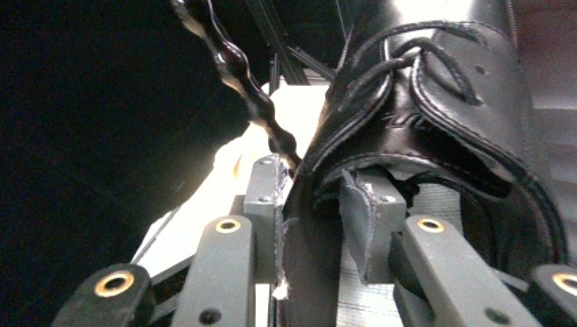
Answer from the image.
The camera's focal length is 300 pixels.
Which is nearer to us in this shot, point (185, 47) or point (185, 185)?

Point (185, 47).

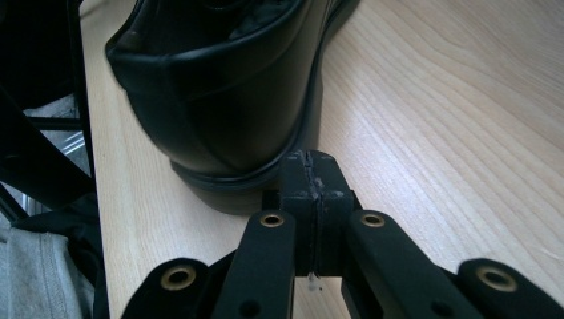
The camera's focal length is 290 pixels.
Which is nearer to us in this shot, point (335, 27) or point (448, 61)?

Point (448, 61).

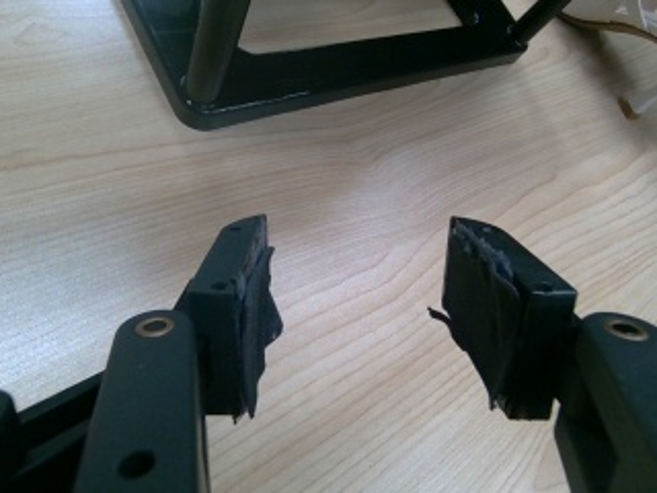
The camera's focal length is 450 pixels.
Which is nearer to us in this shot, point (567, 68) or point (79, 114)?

Point (79, 114).

